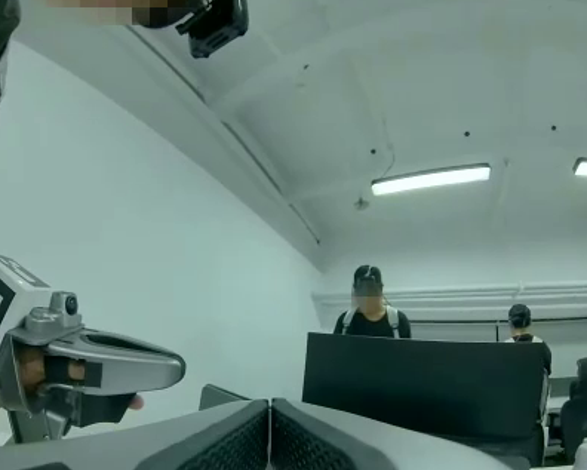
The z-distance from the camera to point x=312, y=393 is 20 in.
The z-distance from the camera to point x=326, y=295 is 135 in.
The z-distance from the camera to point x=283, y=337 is 96 in.
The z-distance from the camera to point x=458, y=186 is 112 in.
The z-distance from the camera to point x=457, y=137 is 92 in.
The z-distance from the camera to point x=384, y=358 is 19 in.
